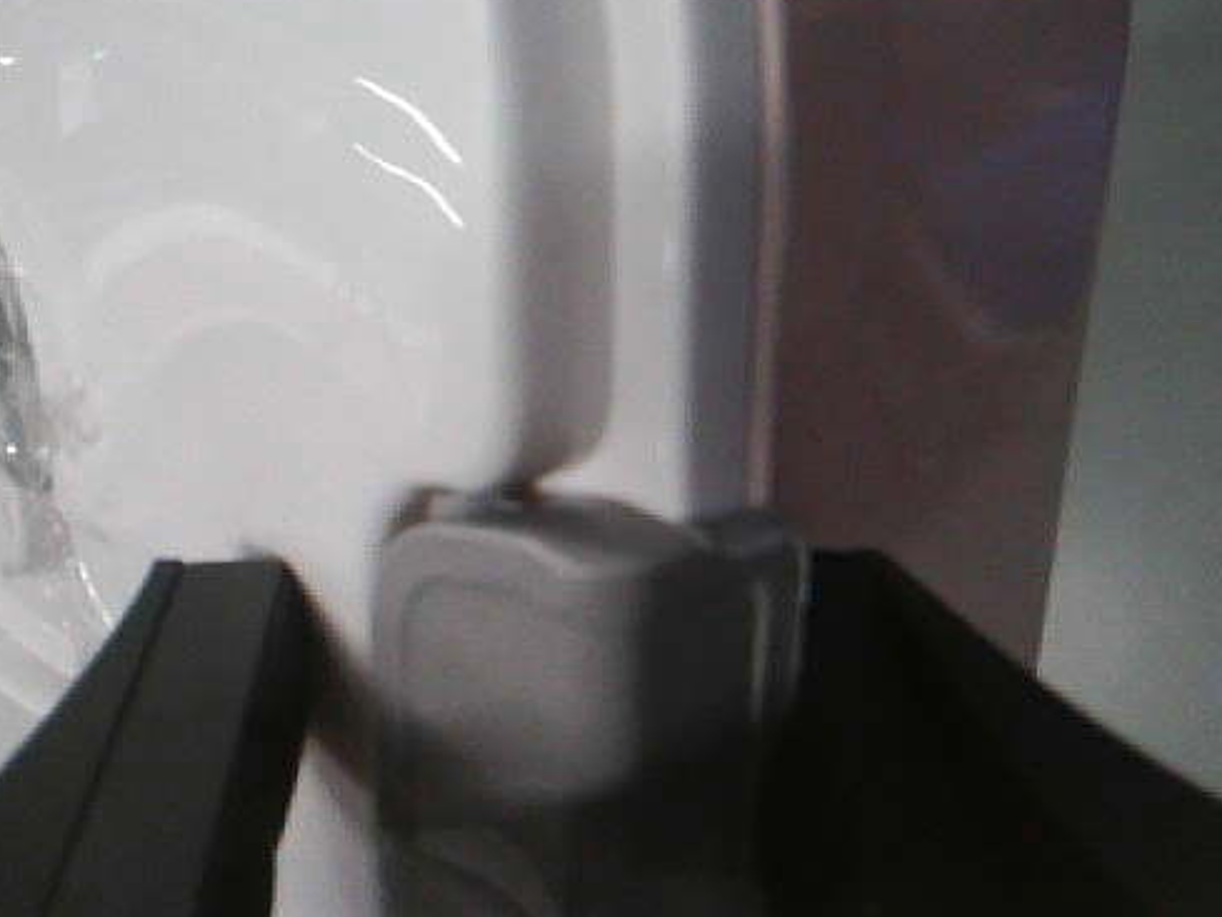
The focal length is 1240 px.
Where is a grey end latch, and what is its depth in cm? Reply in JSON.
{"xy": [588, 655], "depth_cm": 8.2}
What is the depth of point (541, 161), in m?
0.089
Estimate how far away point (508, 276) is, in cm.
9.1
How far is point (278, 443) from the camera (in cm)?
11.4
